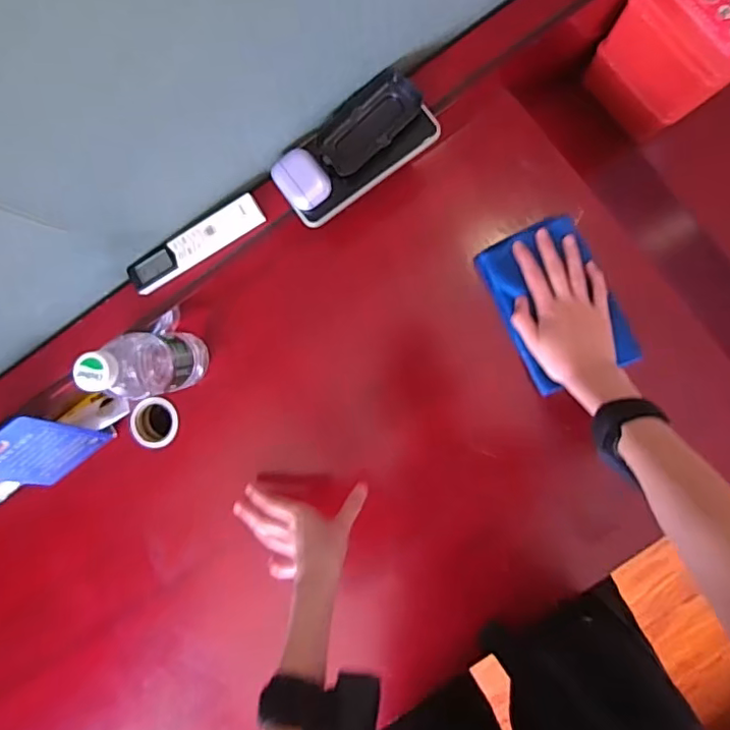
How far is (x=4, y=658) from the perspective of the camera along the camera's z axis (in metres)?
0.731

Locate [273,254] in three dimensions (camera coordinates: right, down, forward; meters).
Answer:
(-0.115, -0.140, 0.687)

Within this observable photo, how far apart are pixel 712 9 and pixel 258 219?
52.4 cm

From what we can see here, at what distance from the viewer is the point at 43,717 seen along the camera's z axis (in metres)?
0.730

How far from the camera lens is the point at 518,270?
0.652 meters

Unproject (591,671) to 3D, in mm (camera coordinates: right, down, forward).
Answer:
(220, 296, 643)

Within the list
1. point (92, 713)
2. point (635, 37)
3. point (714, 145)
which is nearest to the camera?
point (635, 37)

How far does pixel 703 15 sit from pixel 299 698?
750 mm

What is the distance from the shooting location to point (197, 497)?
72.0cm

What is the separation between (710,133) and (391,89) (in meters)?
1.118

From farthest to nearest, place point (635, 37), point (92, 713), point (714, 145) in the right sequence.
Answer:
1. point (714, 145)
2. point (92, 713)
3. point (635, 37)

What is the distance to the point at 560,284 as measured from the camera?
64.5 centimetres

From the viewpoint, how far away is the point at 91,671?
72.7cm

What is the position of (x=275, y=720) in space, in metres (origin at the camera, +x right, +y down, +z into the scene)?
(-0.071, 0.264, 0.480)

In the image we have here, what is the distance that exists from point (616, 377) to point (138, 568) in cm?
58.4

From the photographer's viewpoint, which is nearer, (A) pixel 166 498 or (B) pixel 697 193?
(A) pixel 166 498

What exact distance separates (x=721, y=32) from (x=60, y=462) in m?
0.865

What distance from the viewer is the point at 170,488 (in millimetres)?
713

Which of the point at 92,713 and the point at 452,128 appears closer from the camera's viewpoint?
the point at 452,128

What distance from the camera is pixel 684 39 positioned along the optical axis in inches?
23.06

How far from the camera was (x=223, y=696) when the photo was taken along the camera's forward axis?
736 millimetres

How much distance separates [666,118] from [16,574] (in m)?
0.978

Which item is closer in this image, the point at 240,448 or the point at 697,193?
the point at 240,448
